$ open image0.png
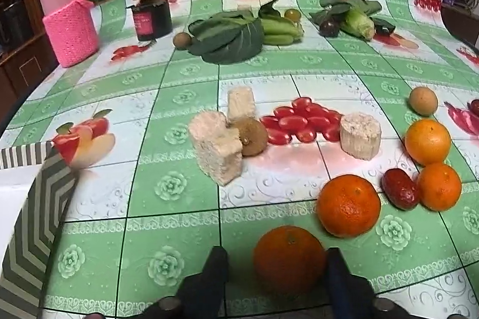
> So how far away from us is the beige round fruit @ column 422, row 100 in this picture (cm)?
19.2 centimetres
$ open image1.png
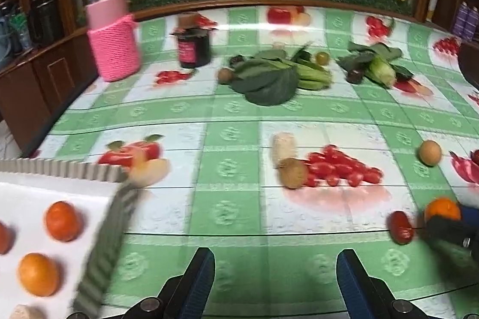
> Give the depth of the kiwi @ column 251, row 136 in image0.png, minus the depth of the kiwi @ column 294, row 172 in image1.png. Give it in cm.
-4.9 centimetres
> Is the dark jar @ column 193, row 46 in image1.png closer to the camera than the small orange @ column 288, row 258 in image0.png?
no
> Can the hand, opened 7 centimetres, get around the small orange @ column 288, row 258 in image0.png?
yes
